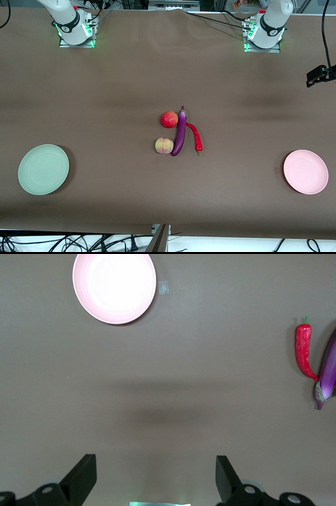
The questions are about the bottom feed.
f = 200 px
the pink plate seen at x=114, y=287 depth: 496 millimeters.
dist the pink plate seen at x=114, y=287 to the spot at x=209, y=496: 664 millimeters.
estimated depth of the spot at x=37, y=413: 580 millimeters.
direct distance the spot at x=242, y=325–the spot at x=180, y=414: 288 millimeters.
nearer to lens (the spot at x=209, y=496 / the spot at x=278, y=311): The spot at x=278, y=311.
